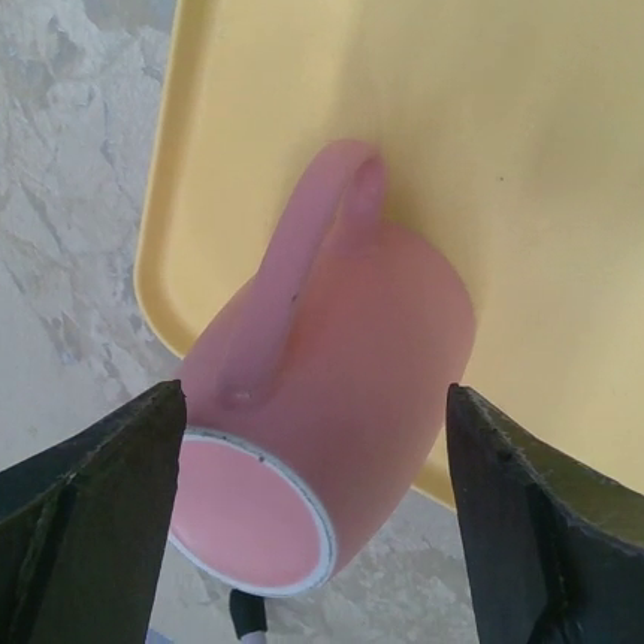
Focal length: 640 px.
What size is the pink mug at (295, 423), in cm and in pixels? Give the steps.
True size ≈ 11.9 cm
Endpoints: (203, 568), (417, 235)
Apparent size = √((417 − 203)² + (568 − 235)²) = 396 px
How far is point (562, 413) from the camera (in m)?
0.232
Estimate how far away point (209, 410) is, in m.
0.143
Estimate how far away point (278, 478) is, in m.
0.138
